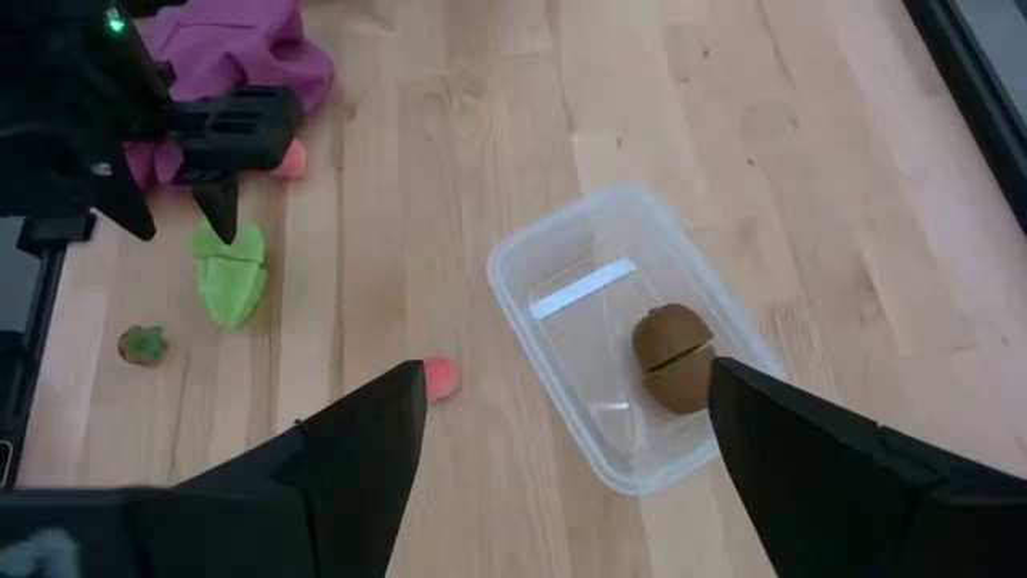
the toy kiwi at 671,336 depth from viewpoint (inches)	12
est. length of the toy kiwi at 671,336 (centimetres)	6
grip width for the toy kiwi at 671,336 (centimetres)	4
